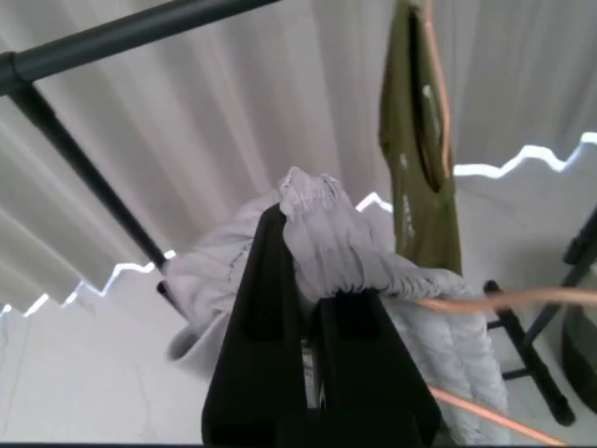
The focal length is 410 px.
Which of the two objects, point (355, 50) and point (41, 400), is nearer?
point (355, 50)

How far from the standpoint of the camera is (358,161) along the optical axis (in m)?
1.397

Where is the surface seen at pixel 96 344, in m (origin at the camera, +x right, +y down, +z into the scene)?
(-0.756, 0.451, 1.430)

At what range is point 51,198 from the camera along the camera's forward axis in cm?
122.0

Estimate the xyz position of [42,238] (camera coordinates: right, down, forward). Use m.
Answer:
(-0.895, 0.050, 1.321)

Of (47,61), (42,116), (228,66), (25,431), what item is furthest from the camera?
(25,431)

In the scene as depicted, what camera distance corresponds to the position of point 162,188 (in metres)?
1.295

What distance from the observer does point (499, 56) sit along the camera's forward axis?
115.7cm

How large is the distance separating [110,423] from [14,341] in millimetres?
606

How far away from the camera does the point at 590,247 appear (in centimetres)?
77.0

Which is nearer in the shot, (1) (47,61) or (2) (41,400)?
(1) (47,61)

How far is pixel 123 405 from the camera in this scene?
4.188 ft

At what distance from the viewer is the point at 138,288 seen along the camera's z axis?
1.555 m

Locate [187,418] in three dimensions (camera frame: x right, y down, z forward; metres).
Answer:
(-0.350, 0.612, 1.225)

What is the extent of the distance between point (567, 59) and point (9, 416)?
213.6 centimetres

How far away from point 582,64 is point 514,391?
0.957 metres

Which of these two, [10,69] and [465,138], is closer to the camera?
[10,69]

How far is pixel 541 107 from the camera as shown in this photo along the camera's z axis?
53.85 inches

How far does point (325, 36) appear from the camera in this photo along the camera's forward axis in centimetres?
102.8

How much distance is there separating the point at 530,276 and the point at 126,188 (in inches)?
50.60

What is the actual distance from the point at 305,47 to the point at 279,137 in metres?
0.284

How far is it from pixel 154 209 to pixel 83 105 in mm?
433

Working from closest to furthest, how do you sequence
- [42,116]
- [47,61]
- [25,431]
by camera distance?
[47,61] < [42,116] < [25,431]
